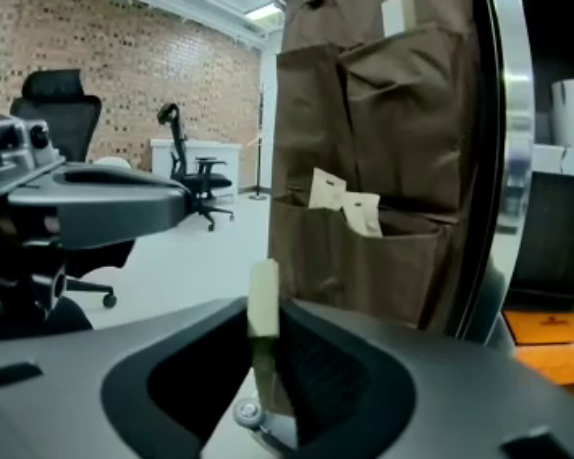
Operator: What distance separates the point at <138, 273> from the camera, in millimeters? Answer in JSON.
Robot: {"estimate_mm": 1361}
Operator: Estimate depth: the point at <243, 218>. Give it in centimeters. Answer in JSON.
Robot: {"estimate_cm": 253.1}
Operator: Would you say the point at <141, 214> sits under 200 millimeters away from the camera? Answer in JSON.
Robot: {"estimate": true}
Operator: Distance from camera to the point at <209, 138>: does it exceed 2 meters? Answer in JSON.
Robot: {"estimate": true}
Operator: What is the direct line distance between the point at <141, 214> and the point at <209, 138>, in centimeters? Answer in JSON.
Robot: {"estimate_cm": 320.8}
